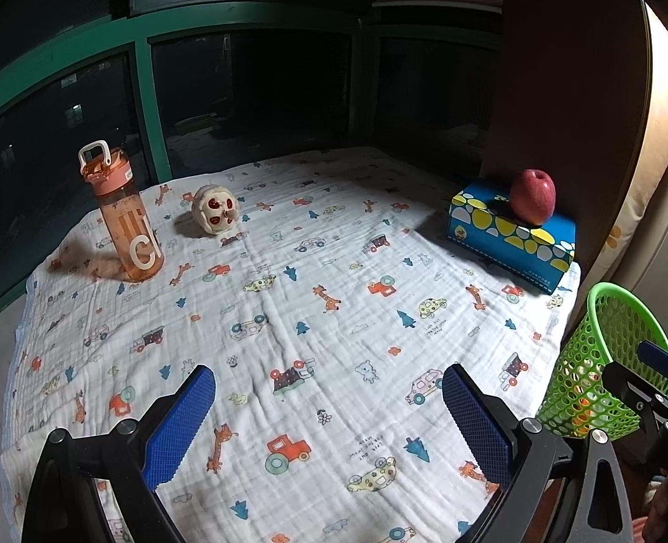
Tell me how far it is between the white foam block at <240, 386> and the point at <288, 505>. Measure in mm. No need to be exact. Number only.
Not in view.
